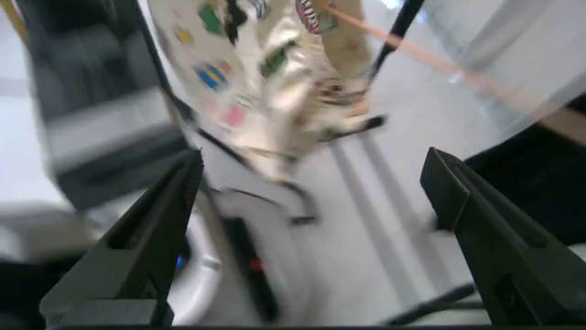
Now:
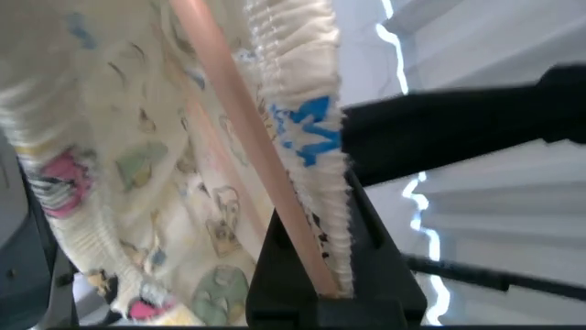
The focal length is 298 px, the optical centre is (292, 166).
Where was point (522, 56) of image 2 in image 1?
out of view
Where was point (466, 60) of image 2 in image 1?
[558, 68]
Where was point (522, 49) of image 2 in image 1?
out of view
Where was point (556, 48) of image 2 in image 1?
out of view
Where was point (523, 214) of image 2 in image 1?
out of view
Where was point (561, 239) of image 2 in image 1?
out of view
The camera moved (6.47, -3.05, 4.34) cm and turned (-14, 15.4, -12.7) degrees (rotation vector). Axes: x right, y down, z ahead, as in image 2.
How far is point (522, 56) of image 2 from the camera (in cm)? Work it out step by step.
Match in image 1: out of view, so can't triangulate
Depth ~ 99.3 cm
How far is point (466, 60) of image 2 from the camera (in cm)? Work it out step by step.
Match in image 1: (558, 68)
Lens distortion: small
Corrected for the turn = (558, 68) rotated by (14, -15.4, 12.7) degrees = (474, 56)
Parallax in x = 474 - 466 = 8 px, too small to triangulate
Depth ~ 118.4 cm
